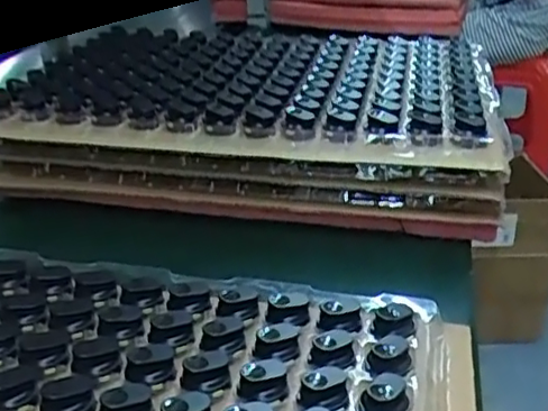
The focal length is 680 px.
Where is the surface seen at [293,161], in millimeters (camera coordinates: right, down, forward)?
(17, -37, 576)

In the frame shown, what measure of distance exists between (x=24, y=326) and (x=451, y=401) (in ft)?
0.936

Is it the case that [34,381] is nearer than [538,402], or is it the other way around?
[34,381]

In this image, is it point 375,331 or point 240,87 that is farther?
point 240,87

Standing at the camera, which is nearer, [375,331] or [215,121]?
[375,331]

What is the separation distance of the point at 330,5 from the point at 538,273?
725 millimetres

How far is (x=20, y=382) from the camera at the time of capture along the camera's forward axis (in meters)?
0.405

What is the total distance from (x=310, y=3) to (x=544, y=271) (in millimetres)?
763

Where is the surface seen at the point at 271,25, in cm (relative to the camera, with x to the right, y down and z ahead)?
(-0.5, -31.2, 118.5)

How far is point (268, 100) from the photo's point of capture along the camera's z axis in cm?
63.2

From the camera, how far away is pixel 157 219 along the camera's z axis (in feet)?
2.096

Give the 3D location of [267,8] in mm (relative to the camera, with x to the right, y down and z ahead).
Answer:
(-11, -338, 1171)

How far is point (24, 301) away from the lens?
0.479m

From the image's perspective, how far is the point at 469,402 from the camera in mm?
409

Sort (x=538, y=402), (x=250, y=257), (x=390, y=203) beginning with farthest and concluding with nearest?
(x=538, y=402) → (x=250, y=257) → (x=390, y=203)

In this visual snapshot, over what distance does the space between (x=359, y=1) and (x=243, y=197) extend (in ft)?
2.401

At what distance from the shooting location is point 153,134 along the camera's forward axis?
1.981 ft

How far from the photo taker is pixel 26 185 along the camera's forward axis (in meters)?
0.648

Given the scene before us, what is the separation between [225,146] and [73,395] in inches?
10.14

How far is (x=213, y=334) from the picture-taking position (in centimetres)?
43.7

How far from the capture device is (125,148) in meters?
0.599

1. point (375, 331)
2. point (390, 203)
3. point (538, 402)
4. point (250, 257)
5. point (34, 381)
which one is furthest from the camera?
point (538, 402)

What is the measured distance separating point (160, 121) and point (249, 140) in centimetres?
8.6
